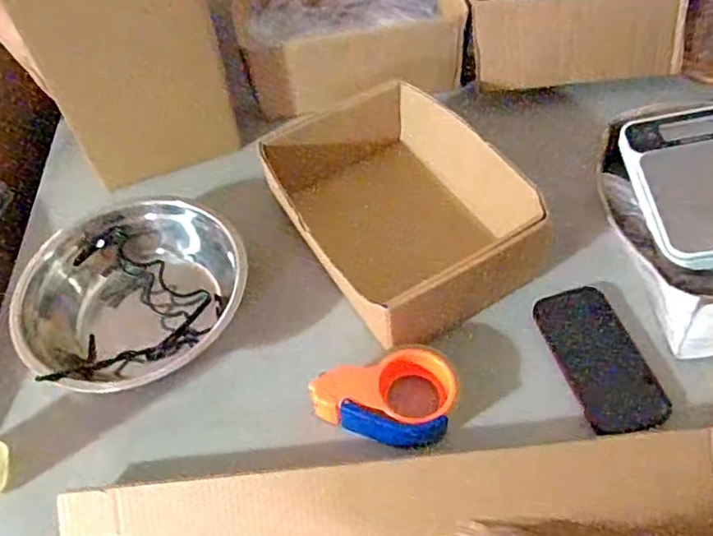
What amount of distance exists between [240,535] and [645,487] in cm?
38.4

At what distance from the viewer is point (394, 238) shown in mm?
821

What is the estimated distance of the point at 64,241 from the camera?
0.70 m

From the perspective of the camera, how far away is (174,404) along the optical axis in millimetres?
697

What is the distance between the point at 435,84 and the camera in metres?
0.91

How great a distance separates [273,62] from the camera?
2.866 feet

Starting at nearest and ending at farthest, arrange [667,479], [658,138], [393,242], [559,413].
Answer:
[667,479]
[559,413]
[658,138]
[393,242]

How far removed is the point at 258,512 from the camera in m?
0.58

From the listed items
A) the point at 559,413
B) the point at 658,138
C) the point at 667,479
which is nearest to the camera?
the point at 667,479

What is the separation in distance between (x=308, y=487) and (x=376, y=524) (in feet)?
0.25

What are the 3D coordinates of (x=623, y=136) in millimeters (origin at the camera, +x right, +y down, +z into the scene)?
(318, -157, 719)

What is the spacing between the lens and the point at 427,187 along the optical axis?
0.81 meters

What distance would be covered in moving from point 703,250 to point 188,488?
0.56 meters

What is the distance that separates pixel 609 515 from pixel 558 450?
2.76 inches

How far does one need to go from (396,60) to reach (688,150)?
42.6cm

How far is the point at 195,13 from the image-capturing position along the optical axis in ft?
2.58

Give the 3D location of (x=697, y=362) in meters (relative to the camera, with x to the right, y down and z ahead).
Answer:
(0.358, 0.100, 0.635)

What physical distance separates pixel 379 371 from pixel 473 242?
0.891ft

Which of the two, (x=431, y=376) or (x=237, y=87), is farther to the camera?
(x=237, y=87)

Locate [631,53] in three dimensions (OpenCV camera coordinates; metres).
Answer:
(0.420, -0.327, 0.924)

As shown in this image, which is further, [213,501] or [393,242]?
[393,242]

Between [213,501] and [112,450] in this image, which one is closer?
[213,501]

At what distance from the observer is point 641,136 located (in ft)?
2.33
